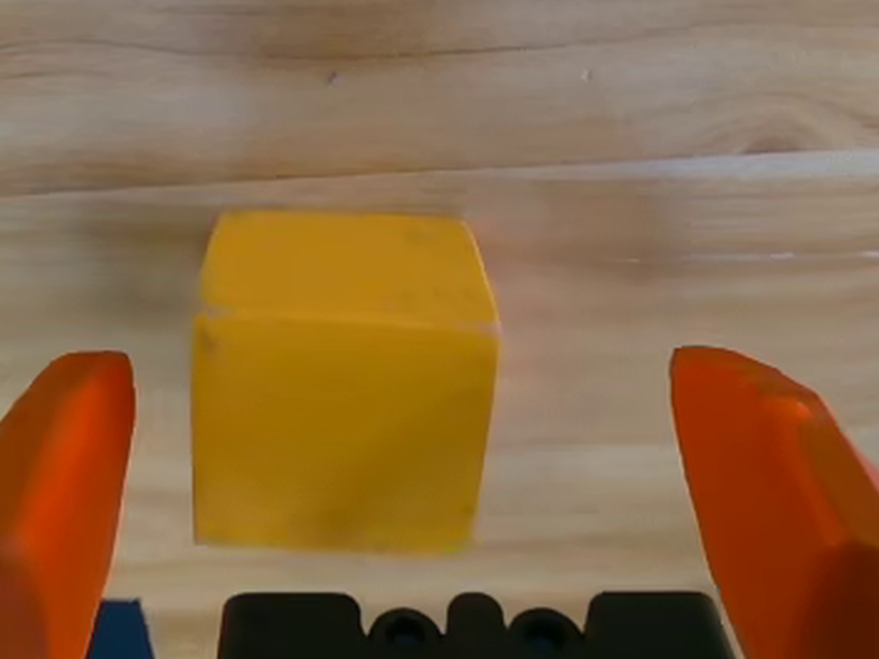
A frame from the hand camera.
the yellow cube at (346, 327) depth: 0.123 meters.
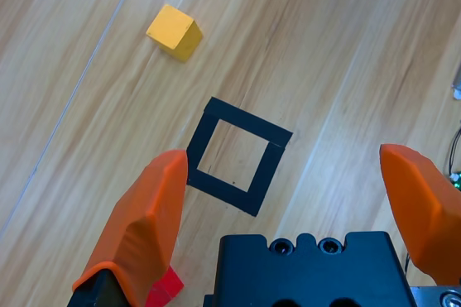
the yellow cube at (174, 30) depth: 0.346 meters.
